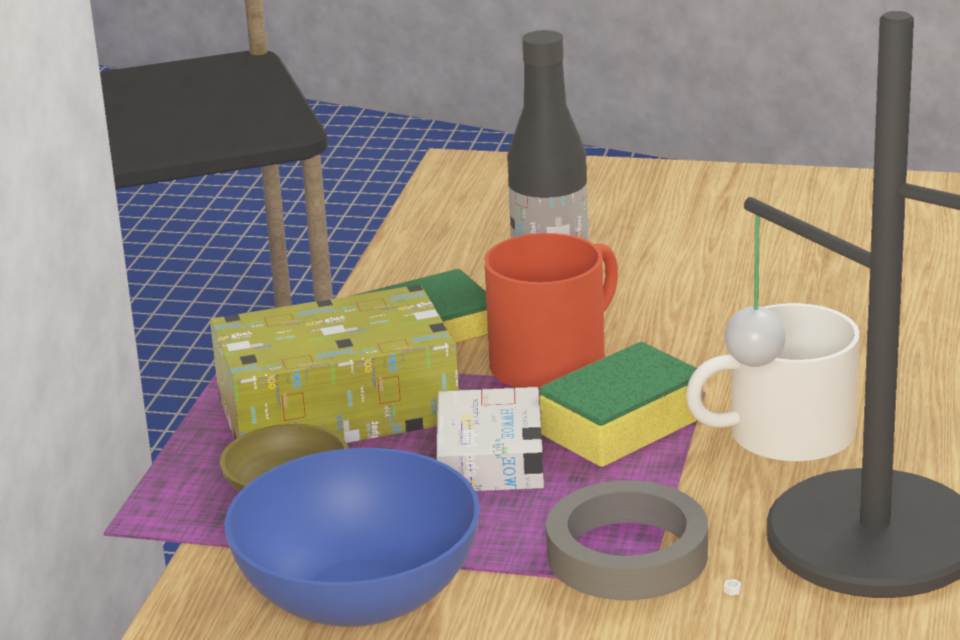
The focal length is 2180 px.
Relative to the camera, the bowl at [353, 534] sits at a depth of 142 centimeters.
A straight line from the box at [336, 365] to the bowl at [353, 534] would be 15 centimeters long.
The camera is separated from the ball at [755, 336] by 141 centimeters.
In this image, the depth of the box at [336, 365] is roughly 151 centimeters.
